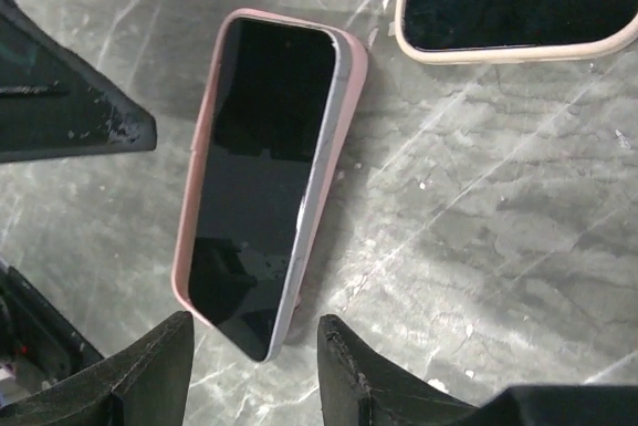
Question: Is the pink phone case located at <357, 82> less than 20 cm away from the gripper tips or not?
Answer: Yep

